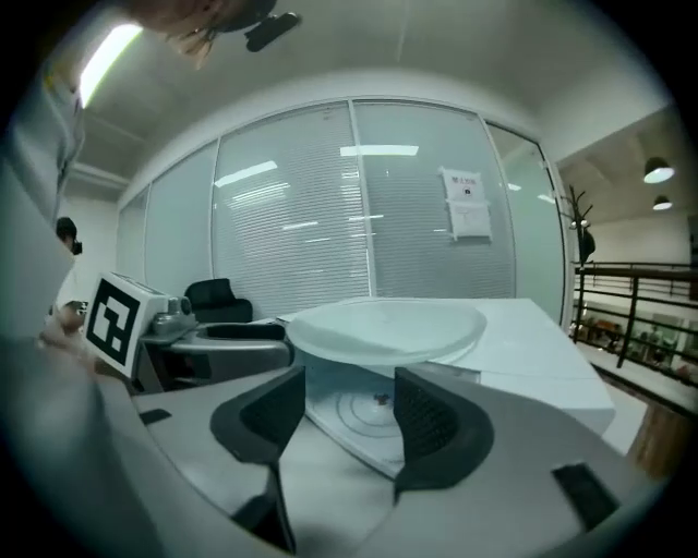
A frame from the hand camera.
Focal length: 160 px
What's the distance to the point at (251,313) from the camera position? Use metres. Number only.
0.908

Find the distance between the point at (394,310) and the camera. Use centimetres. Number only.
29.9

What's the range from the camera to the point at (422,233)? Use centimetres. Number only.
89.0

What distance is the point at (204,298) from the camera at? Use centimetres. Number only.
81.2

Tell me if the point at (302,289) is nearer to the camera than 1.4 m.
yes

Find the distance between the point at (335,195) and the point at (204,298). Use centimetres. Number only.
100.4

